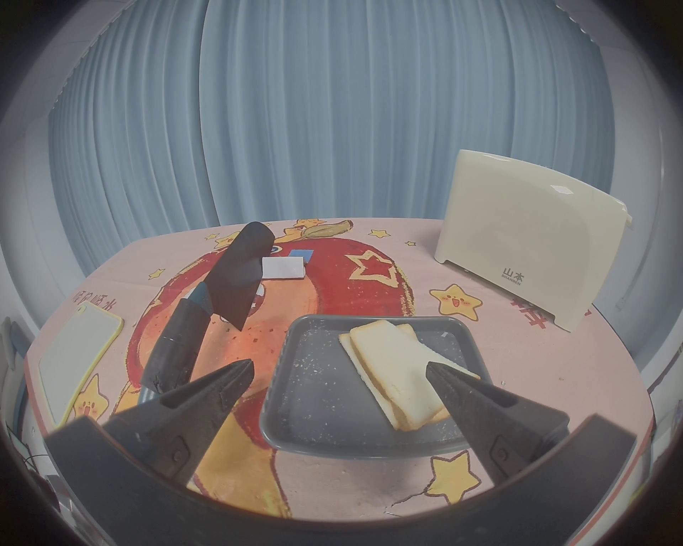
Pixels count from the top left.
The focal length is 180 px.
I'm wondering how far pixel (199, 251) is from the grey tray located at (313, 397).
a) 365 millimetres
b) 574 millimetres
a
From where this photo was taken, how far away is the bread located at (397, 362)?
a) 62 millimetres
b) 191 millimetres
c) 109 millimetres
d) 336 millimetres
c
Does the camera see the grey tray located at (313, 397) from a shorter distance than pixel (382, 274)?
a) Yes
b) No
a
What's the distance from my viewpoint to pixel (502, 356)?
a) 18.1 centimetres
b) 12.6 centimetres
b
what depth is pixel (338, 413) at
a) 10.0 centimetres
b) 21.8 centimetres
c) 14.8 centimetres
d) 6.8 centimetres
a
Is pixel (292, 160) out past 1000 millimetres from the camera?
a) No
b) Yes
a
